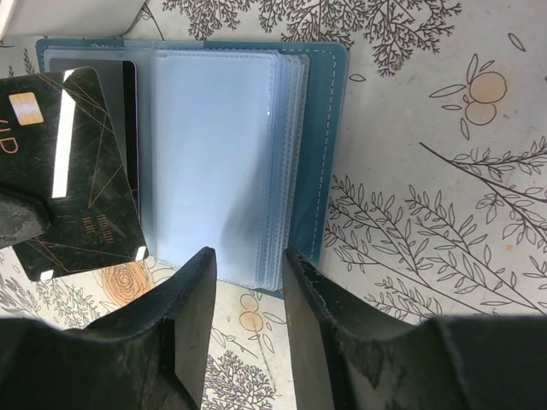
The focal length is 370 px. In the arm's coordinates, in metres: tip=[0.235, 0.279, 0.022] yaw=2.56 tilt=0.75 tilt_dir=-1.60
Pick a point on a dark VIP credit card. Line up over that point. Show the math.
Dark VIP credit card: at (29, 120)
Spot straight below the gripper: (257, 247)
Offset right in the picture ≈ -0.070 m
Offset up in the picture ≈ 0.054 m
Picture right, in the arm's axes = (cos(yaw), sin(yaw)) = (cos(2.56), sin(2.56)) = (-0.836, 0.549)
Picture up, in the arm's axes = (-sin(yaw), cos(yaw)) = (-0.549, -0.836)
Move = offset right · picture right + offset up · picture up = -0.070 · (-0.836, 0.549) + 0.054 · (-0.549, -0.836) = (0.029, -0.084) m
Goal = tip + move = (0.235, 0.279) + (0.029, -0.084) = (0.264, 0.195) m
Length of the move = √(0.029² + (-0.084)²) = 0.089 m
Lined up to begin with (within 0.02 m)? 0.089 ≥ 0.02, so no
